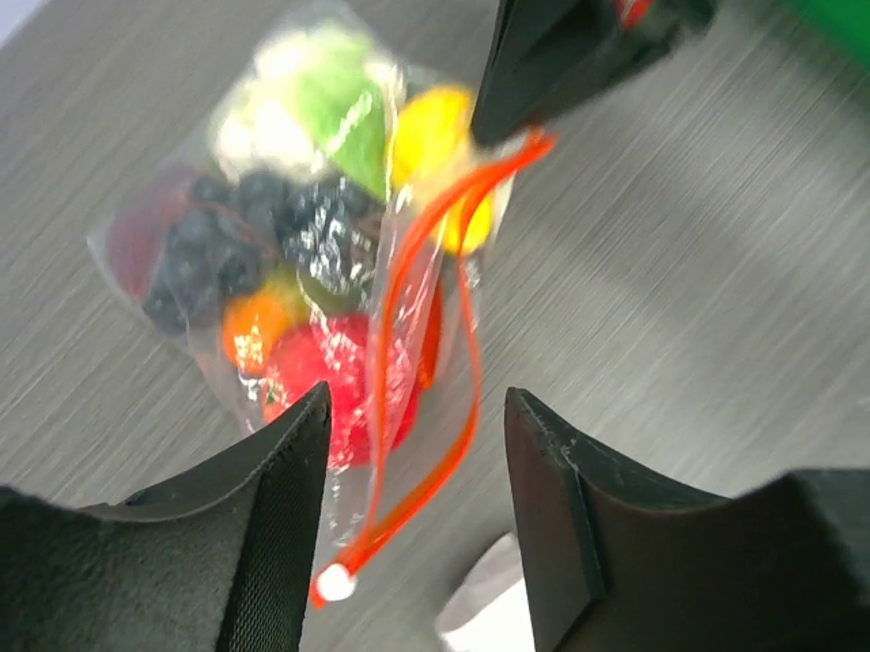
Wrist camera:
Which way — left or right — should the gripper slide to avoid the red fruit located at (318, 352)?
right
Moving the red fruit located at (318, 352) toward the yellow fake fruit located at (432, 132): up or down, as seen in the picture?
up
